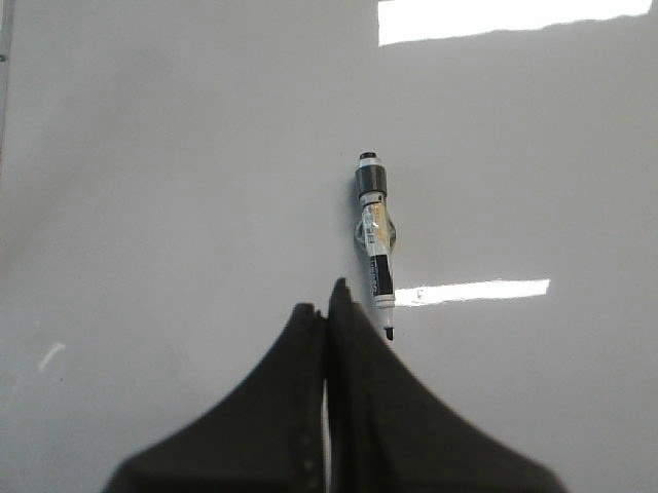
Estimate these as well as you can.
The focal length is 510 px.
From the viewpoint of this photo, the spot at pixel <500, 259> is 37.1 cm away.
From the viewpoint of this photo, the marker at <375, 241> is 35.1 cm away.
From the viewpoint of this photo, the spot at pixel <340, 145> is 39.0 cm away.
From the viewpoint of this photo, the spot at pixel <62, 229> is 38.1 cm away.
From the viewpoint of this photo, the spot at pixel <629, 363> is 35.4 cm away.
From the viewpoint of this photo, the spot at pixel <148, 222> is 38.1 cm away.
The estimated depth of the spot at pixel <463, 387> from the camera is 35.4 cm.
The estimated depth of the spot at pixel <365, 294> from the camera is 36.7 cm.
